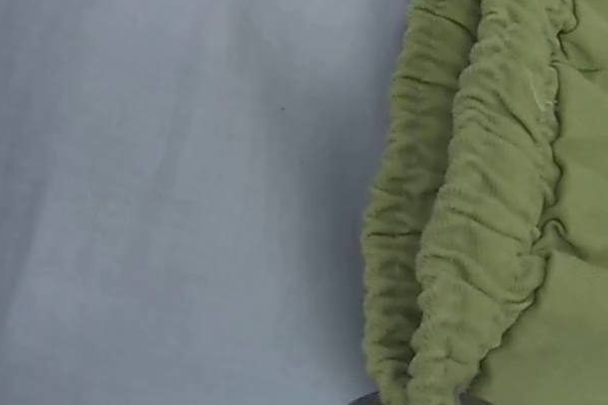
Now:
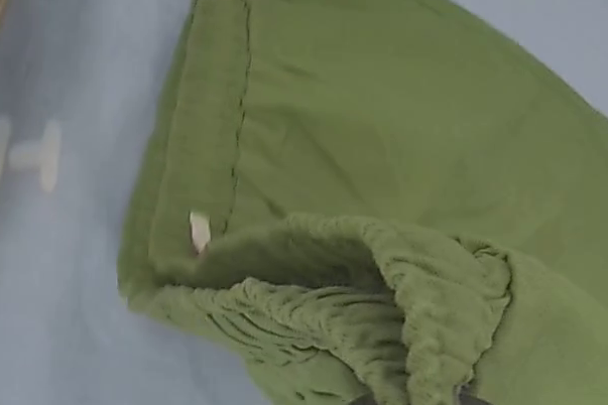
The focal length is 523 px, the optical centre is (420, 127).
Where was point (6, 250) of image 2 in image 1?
out of view
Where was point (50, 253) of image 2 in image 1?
out of view
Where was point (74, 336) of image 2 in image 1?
out of view
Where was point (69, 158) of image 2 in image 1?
out of view
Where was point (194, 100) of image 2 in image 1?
out of view
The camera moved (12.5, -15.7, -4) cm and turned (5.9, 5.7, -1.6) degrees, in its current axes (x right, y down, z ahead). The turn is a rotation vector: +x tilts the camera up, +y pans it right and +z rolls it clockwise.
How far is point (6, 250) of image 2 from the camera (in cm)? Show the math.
Match in image 1: out of view, so can't triangulate
Depth by eye: about 16.6 cm
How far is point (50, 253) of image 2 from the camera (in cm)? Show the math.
Match in image 1: out of view, so can't triangulate
Depth by eye: about 17.9 cm
